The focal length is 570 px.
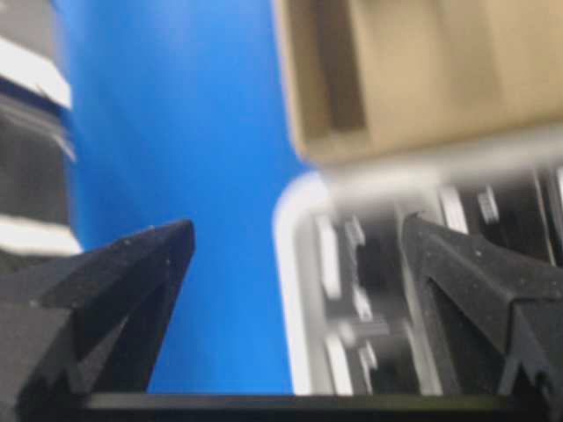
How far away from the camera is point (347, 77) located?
379 millimetres

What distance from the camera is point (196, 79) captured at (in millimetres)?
420

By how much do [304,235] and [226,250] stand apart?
6.7 centimetres

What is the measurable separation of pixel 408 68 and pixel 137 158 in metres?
0.204

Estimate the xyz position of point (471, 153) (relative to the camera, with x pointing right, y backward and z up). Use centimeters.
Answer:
(11.1, -33.0, 3.8)

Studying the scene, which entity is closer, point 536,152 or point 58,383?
point 58,383

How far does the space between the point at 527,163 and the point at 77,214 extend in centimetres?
31.5

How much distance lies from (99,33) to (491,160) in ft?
1.028

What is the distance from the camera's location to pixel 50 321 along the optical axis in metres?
0.085

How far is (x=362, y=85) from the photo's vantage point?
37.5 centimetres

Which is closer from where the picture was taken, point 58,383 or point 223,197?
point 58,383

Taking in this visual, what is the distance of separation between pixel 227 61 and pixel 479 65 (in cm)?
17.3

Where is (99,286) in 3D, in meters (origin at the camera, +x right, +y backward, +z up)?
(-0.031, -0.100, -0.012)

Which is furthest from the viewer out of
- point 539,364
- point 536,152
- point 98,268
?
point 536,152

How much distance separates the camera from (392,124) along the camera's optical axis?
36.6cm

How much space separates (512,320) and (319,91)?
287mm

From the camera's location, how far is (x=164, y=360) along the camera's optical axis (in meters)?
0.394

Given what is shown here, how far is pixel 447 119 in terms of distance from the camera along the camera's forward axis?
0.355m

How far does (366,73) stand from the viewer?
37.6cm

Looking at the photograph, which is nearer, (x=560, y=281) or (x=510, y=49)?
(x=560, y=281)

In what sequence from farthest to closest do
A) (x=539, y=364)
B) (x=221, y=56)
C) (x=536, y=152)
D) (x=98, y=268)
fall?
(x=221, y=56), (x=536, y=152), (x=98, y=268), (x=539, y=364)

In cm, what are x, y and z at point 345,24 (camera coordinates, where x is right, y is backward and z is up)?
(4.5, -38.4, 13.1)

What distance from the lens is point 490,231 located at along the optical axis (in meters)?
0.316
